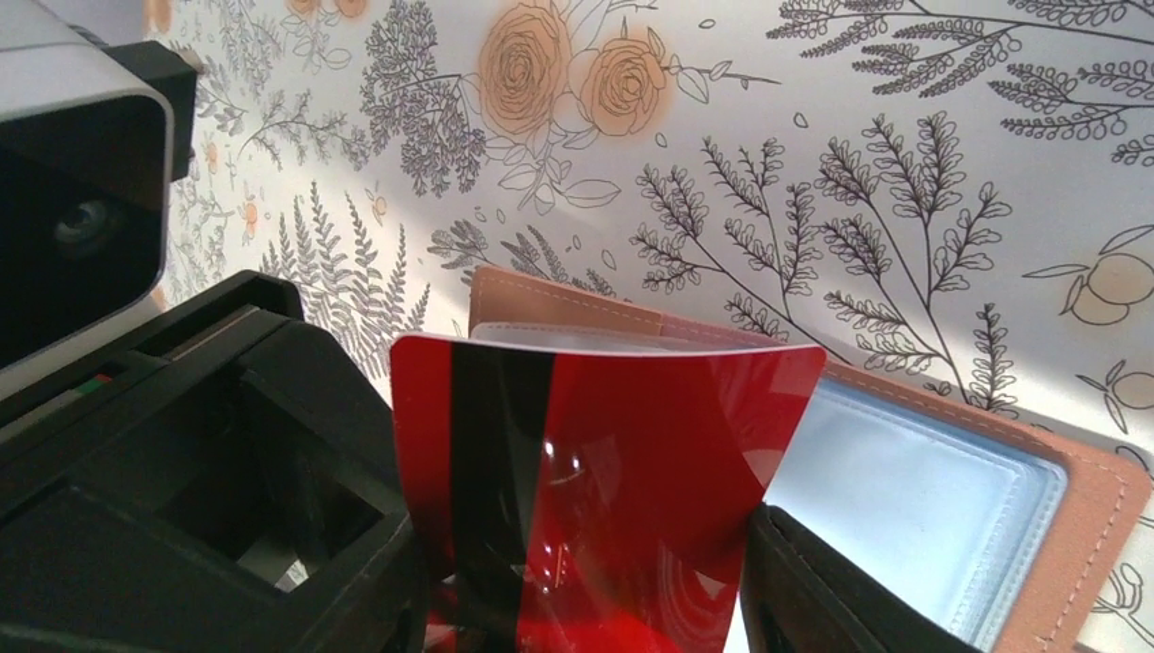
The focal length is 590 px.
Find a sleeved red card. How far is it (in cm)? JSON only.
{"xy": [591, 459], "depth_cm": 8.2}
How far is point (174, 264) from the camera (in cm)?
40.6
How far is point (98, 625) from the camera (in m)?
0.078
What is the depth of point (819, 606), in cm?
6.4
